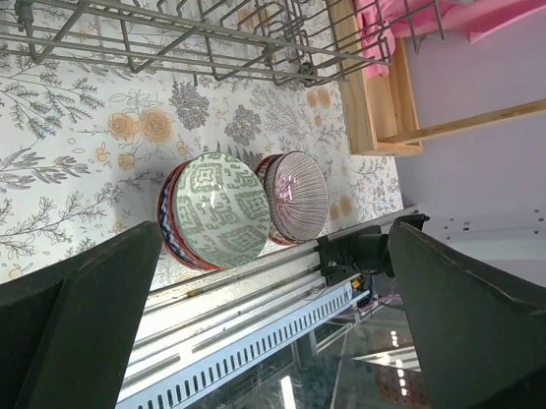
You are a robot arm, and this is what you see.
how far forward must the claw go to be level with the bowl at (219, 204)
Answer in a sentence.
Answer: The fingertips would draw level with the bowl at (219, 204) after a forward move of 17.4 cm.
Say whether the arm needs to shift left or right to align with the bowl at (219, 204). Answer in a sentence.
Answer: For alignment with the bowl at (219, 204), the direction of travel is left.
